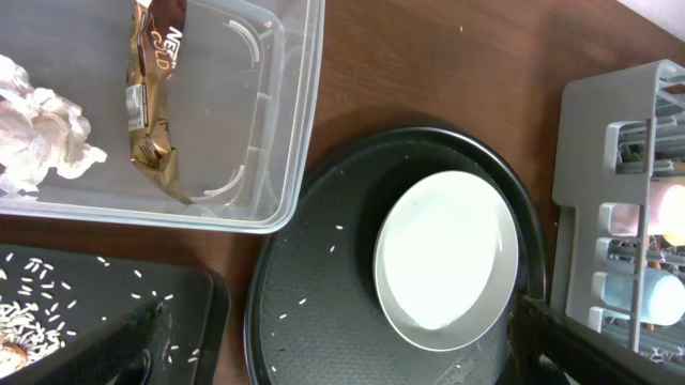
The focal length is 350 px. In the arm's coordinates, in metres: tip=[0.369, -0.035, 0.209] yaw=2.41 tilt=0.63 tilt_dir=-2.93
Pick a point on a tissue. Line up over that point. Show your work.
Tissue: at (37, 134)
Spot straight below the gripper: (241, 240)
Gap right in the image ≈ -0.126 m
Gap up in the image ≈ 0.071 m
Image right, in the arm's axes = (cos(yaw), sin(yaw)) = (cos(2.41), sin(2.41)) = (-0.744, 0.668)
Image up, in the arm's axes = (-sin(yaw), cos(yaw)) = (-0.668, -0.744)
Move = gap right × image right + gap up × image up = -0.126 × (-0.744, 0.668) + 0.071 × (-0.668, -0.744) = (0.046, -0.137) m
Goal = tip + move = (0.369, -0.035) + (0.046, -0.137) = (0.415, -0.172) m
Distance to move = √(0.046² + (-0.137)²) = 0.145 m
Lined up to begin with (within 0.02 m)? 0.145 ≥ 0.02, so no
